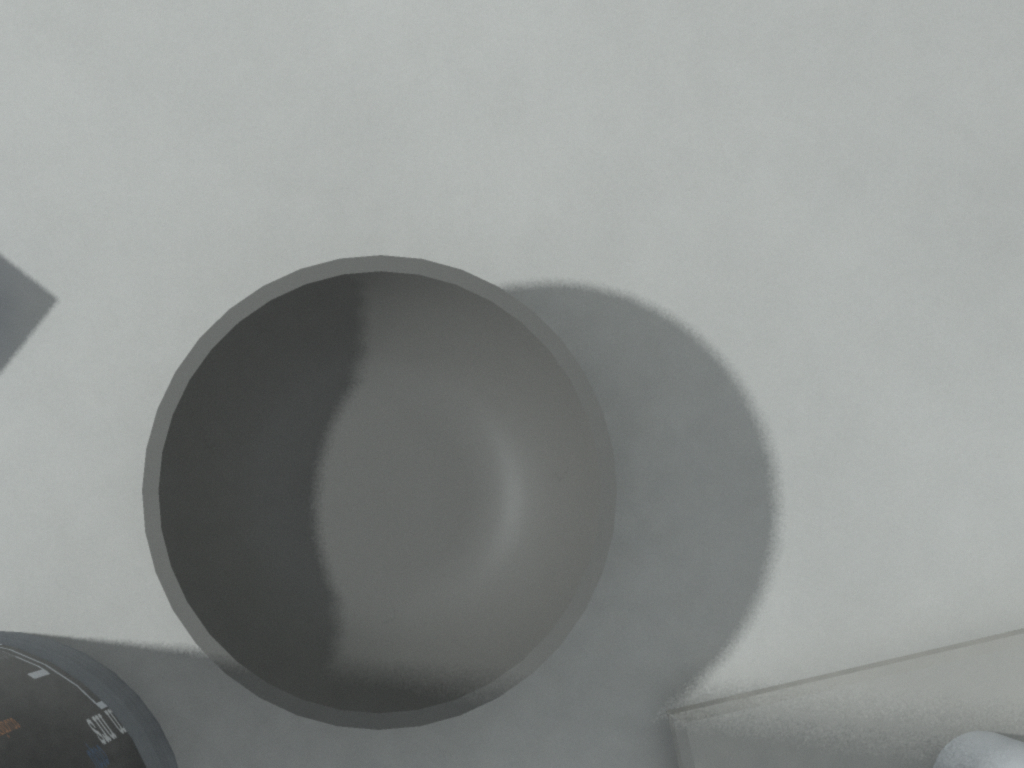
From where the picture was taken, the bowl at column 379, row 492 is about 47 centimeters away.
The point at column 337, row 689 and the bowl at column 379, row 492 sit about 4 centimeters from each other.
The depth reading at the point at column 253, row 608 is 46 centimeters.
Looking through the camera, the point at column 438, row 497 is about 47 centimeters away.
